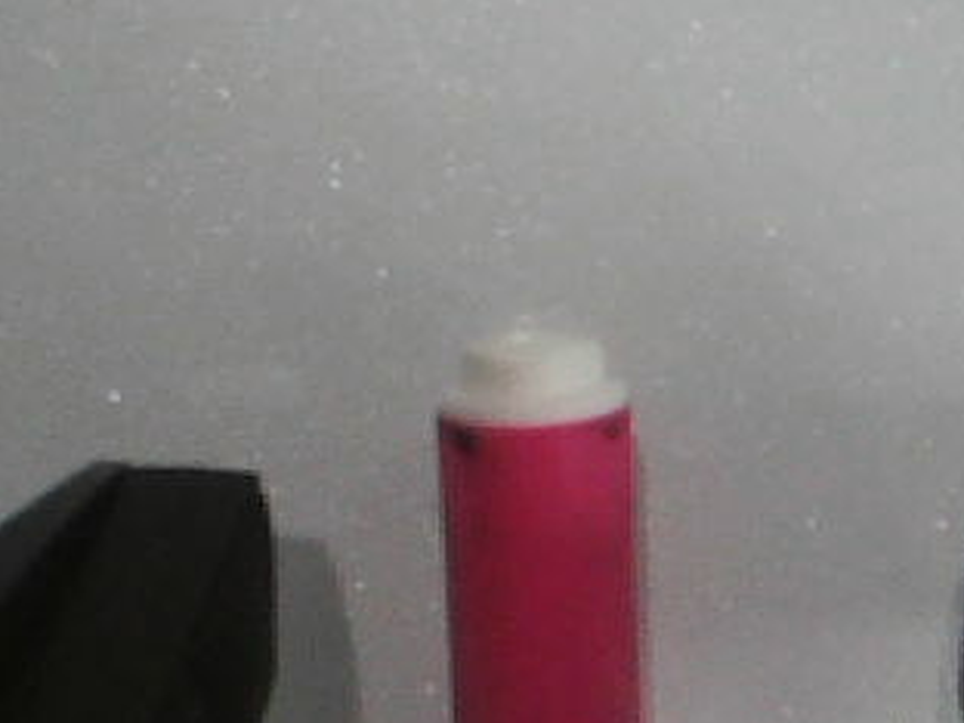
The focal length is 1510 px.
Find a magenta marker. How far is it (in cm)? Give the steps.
Location: (532, 424)
Opposite edges: (456, 698), (641, 691)
Size in pixels = sqrt((641 - 456)**2 + (698 - 691)**2) = 185 px
True size ~ 1.5 cm
Depth = focal length * true size / size in pixels = 1510 * 1.5 / 185 = 12.2 cm
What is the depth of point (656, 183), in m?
0.133
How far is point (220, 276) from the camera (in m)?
0.132
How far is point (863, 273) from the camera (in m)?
0.134
